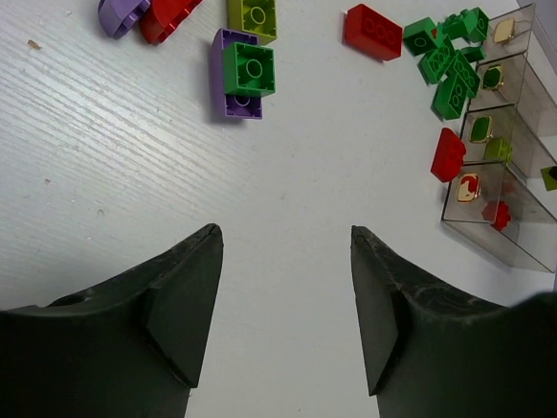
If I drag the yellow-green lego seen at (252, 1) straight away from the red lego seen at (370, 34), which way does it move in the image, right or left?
left
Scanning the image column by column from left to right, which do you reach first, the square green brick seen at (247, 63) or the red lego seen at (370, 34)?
the square green brick
